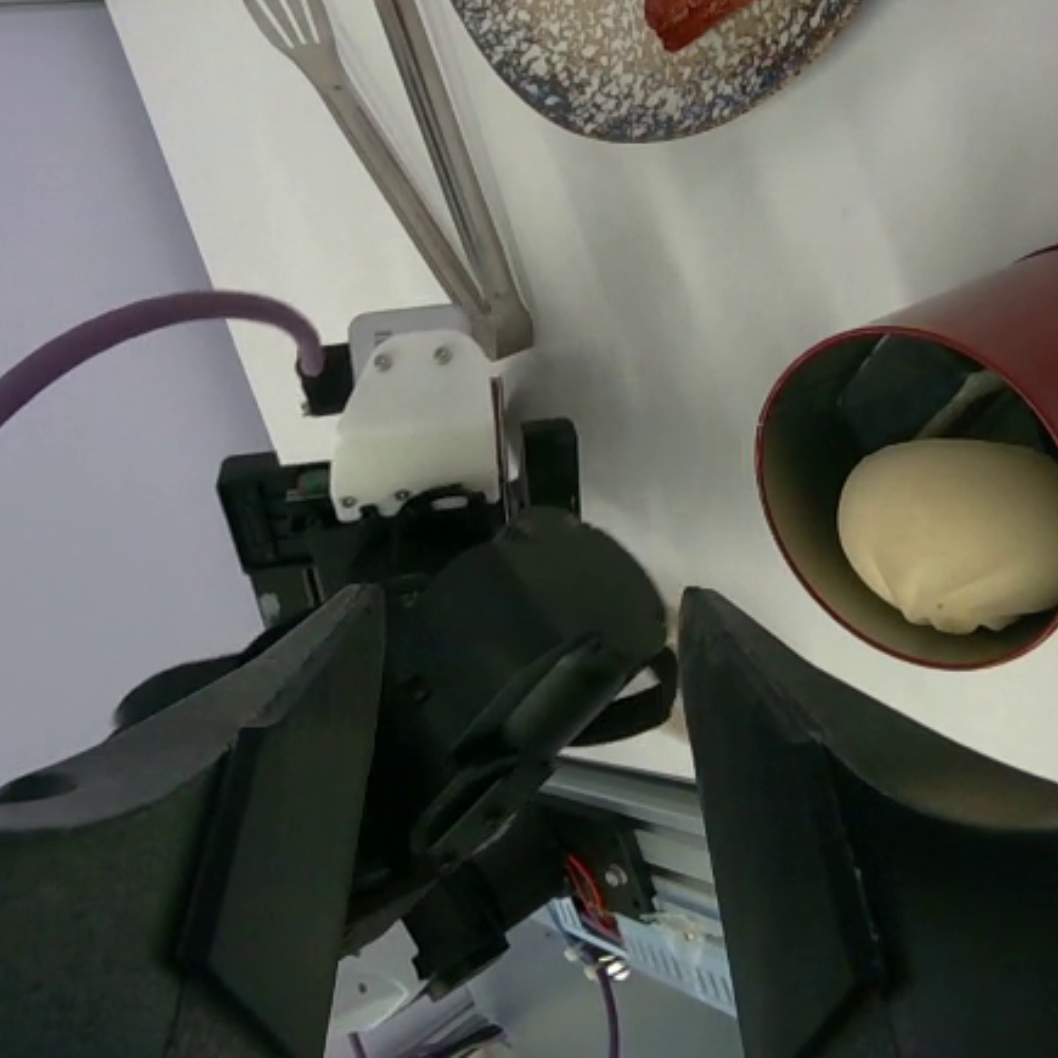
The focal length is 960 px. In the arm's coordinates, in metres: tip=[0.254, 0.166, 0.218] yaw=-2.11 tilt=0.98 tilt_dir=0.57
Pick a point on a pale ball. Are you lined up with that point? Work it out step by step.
Pale ball: at (961, 533)
Going straight down, the gripper lands at: (999, 399)
Error right in the picture ≈ 0.009 m (as if seen from straight overhead; perspective puts the point's pixel left of the landing spot)
Error up in the picture ≈ -0.024 m
Picture right, in the arm's axes = (cos(yaw), sin(yaw)) = (cos(-2.11), sin(-2.11)) = (-0.513, -0.858)
Picture up, in the arm's axes = (-sin(yaw), cos(yaw)) = (0.858, -0.513)
Move = error right × picture right + error up × picture up = 0.009 × (-0.513, -0.858) + (-0.024) × (0.858, -0.513) = (-0.025, 0.005) m
New position = tip + move = (0.254, 0.166) + (-0.025, 0.005) = (0.229, 0.171) m
Distance to move = √((-0.025)² + 0.005²) = 0.025 m
Lined up (within 0.02 m)? 0.025 ≥ 0.02, so no
